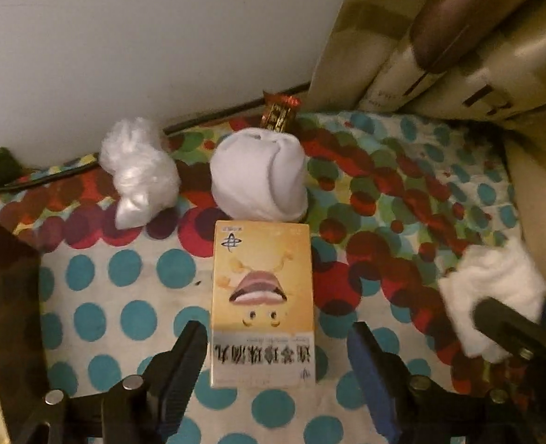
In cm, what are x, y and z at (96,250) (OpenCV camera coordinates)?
(-11.5, 1.6, 15.9)

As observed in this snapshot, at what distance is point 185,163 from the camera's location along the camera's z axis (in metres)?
0.19

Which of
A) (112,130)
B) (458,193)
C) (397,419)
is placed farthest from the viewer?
(458,193)

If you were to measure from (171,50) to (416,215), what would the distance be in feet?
0.70

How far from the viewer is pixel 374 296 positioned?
169mm

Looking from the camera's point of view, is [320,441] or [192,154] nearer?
[320,441]

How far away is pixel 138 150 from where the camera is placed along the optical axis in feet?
0.50

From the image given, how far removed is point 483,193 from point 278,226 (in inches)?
8.63

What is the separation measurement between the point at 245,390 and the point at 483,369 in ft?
0.58

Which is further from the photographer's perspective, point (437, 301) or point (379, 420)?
point (437, 301)

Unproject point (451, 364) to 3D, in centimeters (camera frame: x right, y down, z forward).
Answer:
(12.6, 9.6, 15.3)

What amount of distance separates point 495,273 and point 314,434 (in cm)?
13.1

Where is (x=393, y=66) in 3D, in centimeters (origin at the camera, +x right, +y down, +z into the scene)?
(9.0, -12.0, 17.9)

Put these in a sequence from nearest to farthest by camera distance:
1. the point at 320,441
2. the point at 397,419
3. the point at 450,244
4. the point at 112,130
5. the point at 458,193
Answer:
1. the point at 397,419
2. the point at 320,441
3. the point at 112,130
4. the point at 450,244
5. the point at 458,193

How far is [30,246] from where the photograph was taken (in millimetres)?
143

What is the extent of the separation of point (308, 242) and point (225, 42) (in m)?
0.14

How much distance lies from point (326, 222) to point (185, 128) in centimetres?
12.3

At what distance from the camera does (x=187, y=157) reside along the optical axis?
0.20 metres

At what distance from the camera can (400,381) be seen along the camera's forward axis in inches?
2.74

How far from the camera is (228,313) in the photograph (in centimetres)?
12.7

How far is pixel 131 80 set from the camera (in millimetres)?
165

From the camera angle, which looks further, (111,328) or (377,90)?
(377,90)

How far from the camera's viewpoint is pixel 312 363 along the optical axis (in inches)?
4.76
